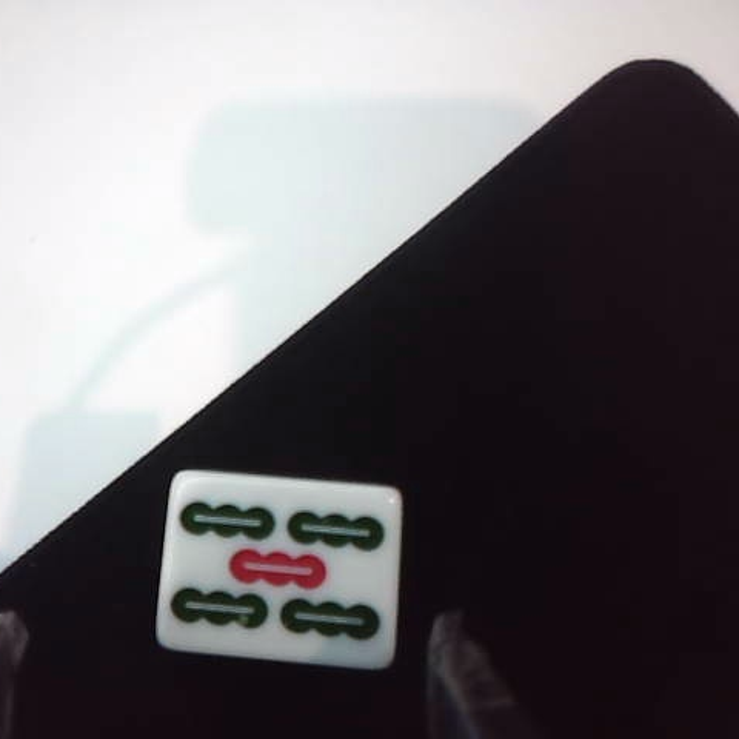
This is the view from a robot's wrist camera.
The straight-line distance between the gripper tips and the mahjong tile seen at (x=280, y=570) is 3 cm.
